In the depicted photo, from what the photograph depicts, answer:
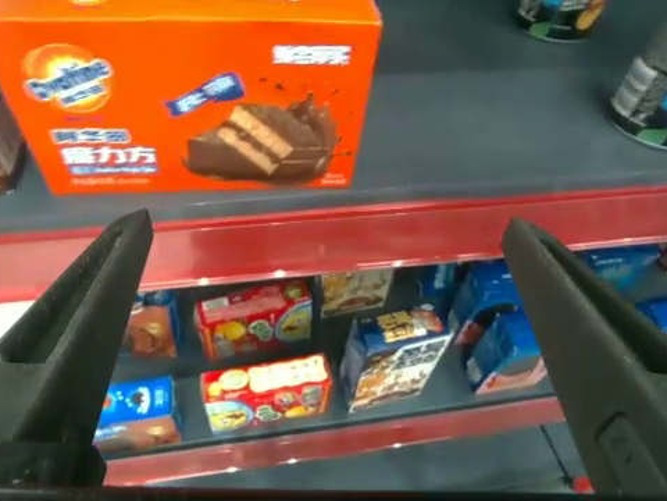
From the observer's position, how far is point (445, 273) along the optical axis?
62.1 cm

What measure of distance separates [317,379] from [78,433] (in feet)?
1.389

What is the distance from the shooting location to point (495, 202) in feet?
0.873

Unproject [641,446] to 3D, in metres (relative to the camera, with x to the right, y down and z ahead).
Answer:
(0.051, 0.033, 0.080)

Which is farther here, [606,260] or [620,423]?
[606,260]

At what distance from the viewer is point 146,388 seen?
0.451 metres

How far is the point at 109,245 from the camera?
0.334 feet

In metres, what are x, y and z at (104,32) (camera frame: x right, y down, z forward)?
(-0.090, -0.086, 0.171)

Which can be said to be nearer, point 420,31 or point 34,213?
point 34,213

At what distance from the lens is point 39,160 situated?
8.21 inches

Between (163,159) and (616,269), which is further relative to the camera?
(616,269)

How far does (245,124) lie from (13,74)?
0.325 feet

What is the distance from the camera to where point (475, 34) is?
1.299 ft

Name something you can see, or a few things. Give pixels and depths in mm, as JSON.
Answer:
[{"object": "orange box", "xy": [173, 91], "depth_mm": 193}]

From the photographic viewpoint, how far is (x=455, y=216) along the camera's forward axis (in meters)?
0.260

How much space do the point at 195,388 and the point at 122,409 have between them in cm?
10.2

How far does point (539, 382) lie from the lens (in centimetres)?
61.9

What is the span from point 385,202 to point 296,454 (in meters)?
0.397
